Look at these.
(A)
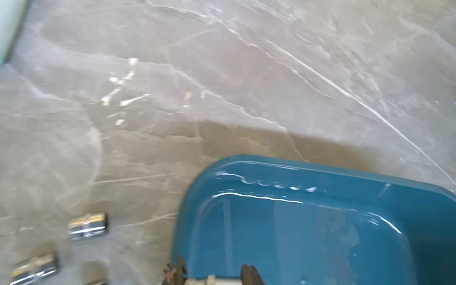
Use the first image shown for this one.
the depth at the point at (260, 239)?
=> 8.0 inches
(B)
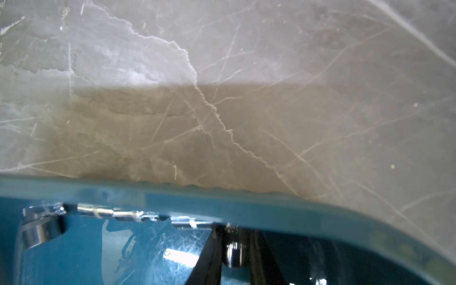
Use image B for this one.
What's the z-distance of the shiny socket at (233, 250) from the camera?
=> 3.1 inches
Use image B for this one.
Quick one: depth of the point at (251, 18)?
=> 4.2 inches
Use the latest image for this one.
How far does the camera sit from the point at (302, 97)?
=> 3.9 inches
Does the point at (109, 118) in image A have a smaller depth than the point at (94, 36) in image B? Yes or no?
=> No
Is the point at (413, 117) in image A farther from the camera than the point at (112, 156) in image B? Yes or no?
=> Yes
